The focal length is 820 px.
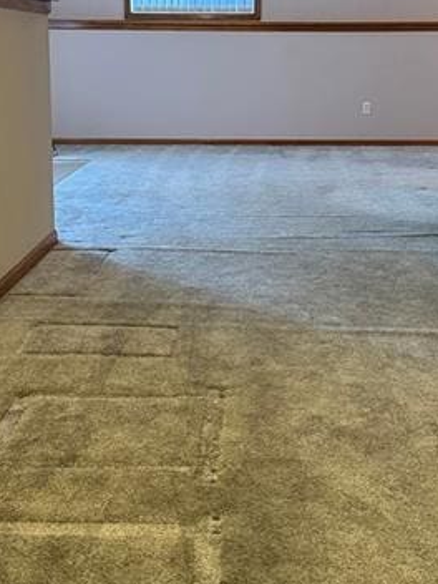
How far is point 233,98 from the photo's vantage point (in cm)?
763

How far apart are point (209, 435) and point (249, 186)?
355cm

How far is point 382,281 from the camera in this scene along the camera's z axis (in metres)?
3.32

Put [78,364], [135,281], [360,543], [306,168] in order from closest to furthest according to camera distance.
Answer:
[360,543]
[78,364]
[135,281]
[306,168]

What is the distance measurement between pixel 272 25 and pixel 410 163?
197 cm

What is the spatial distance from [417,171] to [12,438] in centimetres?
468

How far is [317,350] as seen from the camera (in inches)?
102

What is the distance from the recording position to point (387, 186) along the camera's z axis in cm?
548

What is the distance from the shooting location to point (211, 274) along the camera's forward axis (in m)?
3.40

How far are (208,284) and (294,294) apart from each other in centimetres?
35

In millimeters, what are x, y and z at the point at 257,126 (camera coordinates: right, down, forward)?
(373, -1575, 7672)

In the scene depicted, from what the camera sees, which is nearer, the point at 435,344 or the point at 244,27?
the point at 435,344

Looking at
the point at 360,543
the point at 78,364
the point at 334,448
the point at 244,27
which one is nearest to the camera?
the point at 360,543

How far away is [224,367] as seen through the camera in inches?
97.3

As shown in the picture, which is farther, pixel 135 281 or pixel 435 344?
pixel 135 281

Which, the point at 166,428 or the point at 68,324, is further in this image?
the point at 68,324

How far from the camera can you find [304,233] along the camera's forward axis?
13.6ft

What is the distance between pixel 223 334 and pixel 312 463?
0.86 meters

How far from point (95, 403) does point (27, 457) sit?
0.30 metres

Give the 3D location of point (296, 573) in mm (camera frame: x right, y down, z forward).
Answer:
(142, 509, 1563)

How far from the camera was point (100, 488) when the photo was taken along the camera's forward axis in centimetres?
185

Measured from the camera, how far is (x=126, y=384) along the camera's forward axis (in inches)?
92.3

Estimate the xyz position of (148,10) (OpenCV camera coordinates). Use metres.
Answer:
(-0.67, -2.66, 7.50)
